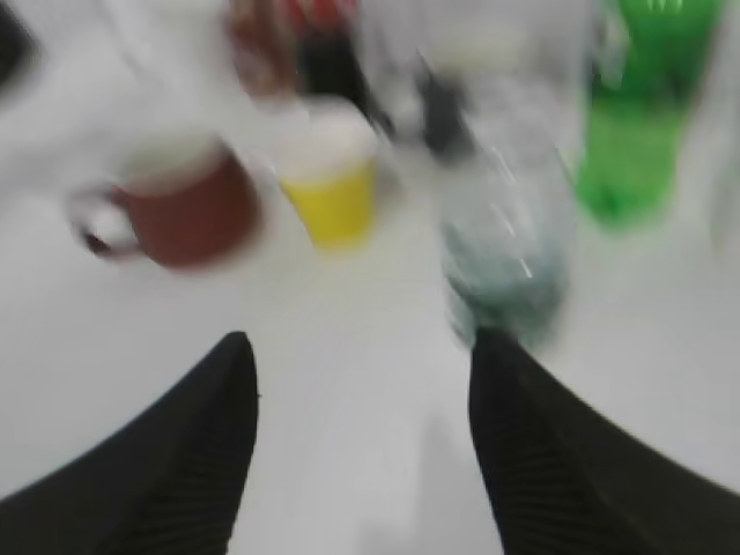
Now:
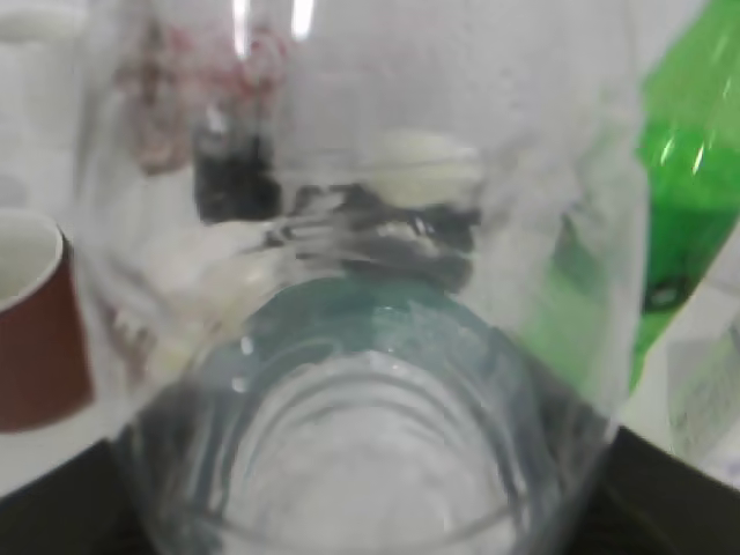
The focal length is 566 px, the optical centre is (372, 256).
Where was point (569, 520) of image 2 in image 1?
on the gripper
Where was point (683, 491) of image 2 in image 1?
on the gripper
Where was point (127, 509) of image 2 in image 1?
on the gripper
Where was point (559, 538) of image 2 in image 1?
on the gripper
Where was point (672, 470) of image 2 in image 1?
on the gripper
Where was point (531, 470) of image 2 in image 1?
on the gripper
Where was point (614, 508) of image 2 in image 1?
on the gripper
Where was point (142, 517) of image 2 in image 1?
on the gripper
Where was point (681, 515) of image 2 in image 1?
on the gripper
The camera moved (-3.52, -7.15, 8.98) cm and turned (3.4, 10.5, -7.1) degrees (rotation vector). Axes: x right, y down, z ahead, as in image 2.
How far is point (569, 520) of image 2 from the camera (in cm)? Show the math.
Match in image 1: it moves with the camera, so can't triangulate
Depth by eye ≈ 7.0 cm
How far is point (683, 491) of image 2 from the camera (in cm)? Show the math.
Match in image 1: it moves with the camera, so can't triangulate
Depth by eye ≈ 6.5 cm
